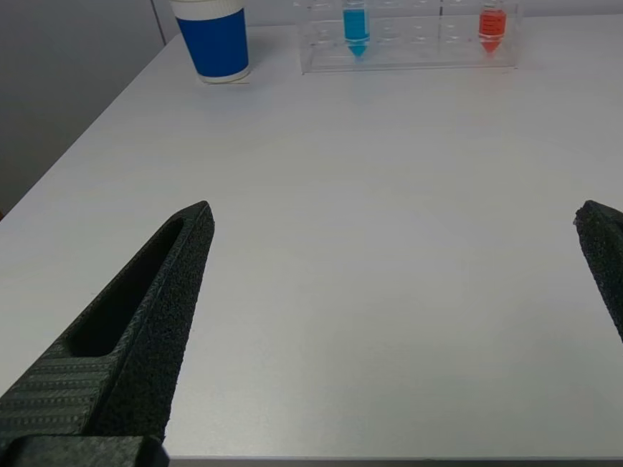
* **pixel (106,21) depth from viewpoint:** 70.3 centimeters
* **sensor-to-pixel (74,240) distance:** 34.3 centimeters
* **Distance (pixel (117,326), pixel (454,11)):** 67.6 centimeters
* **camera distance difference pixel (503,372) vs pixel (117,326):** 13.4 centimeters
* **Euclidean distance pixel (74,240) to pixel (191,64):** 31.8 centimeters
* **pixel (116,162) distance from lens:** 41.8 centimeters
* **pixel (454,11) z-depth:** 62.7 centimeters
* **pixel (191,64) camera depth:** 58.0 centimeters
